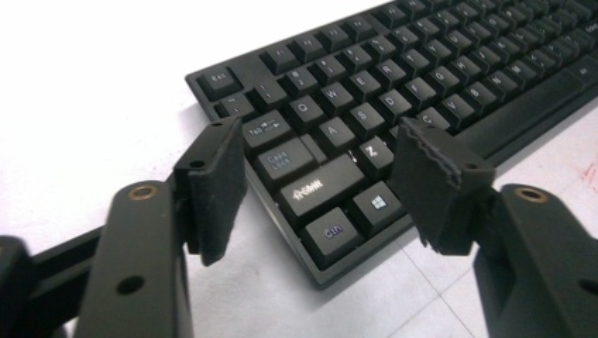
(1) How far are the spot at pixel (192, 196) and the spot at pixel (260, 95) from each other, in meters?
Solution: roughly 0.088 m
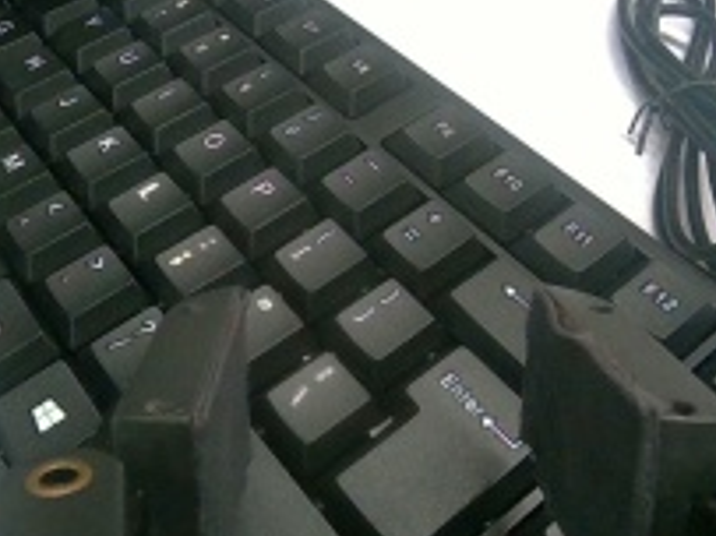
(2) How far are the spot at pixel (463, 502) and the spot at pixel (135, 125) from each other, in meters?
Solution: roughly 0.112 m
